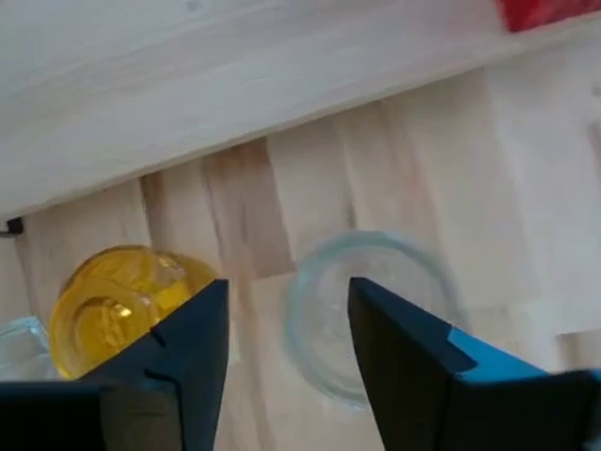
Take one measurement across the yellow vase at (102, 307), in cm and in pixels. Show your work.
Actual size ≈ 6.7 cm
Edge pixels: (50, 348), (171, 253)
Size in the image = sqrt((171 - 50)^2 + (348 - 253)^2) = 154 px
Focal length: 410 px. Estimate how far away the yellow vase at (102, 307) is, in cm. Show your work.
Distance from the camera = focal length * actual size / size in the image = 410 * 6.7 / 154 = 17.8 cm
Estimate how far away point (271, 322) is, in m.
0.254
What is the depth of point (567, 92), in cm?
23.3
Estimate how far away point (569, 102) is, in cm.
23.2
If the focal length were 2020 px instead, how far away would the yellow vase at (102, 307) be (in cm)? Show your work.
Distance from the camera = focal length * actual size / size in the image = 2020 * 6.7 / 154 = 87.9 cm
